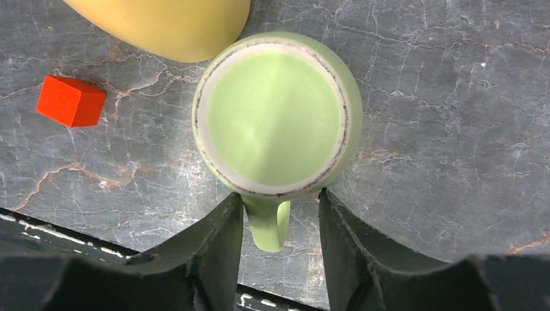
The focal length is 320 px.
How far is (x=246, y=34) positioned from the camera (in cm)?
21.0

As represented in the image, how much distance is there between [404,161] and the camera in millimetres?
211

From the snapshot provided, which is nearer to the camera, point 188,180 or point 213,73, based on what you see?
point 213,73

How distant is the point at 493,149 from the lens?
0.668 feet

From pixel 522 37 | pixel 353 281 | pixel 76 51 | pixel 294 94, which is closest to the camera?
pixel 353 281

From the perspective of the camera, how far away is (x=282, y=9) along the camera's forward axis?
0.206 meters

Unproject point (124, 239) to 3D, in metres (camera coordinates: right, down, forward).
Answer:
(-0.112, 0.062, 0.242)

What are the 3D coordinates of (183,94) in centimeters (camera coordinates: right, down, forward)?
(-6.2, -4.1, 22.1)

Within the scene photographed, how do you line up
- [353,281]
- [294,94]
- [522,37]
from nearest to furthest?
[353,281]
[294,94]
[522,37]

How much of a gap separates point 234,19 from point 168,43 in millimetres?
46

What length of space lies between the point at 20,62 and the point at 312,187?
23.4cm

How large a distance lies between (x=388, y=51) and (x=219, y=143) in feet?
0.456

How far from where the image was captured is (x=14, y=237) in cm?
25.0

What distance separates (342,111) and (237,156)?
0.133 feet

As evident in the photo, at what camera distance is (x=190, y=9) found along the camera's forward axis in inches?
5.64

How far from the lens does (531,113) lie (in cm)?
19.8

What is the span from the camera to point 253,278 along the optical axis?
0.235 meters

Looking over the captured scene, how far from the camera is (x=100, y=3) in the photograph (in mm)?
122

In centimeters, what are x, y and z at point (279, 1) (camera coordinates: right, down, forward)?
(0.3, -9.7, 20.5)

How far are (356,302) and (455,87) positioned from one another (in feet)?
0.603

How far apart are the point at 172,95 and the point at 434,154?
0.178m

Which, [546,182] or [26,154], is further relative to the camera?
[26,154]

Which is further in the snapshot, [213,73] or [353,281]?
[213,73]
